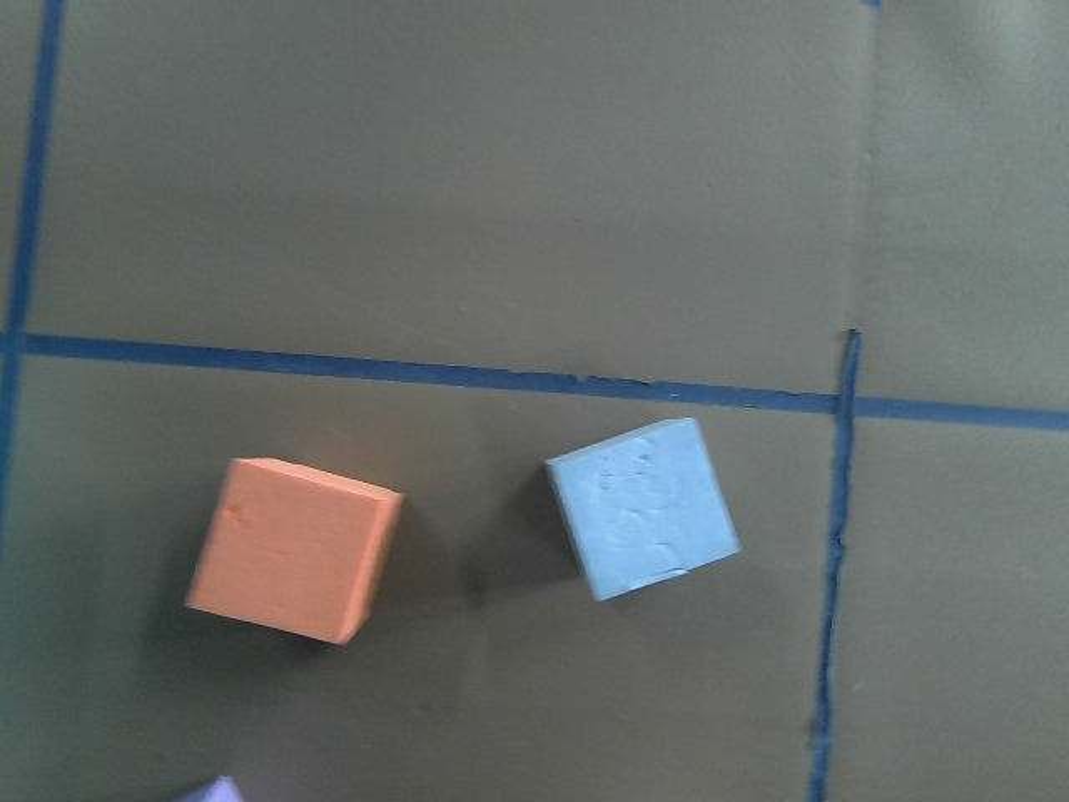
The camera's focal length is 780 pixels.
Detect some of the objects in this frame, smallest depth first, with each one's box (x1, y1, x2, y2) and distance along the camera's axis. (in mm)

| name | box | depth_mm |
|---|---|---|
| orange cube | [187, 458, 403, 643] | 308 |
| light blue cube | [546, 418, 740, 600] | 319 |

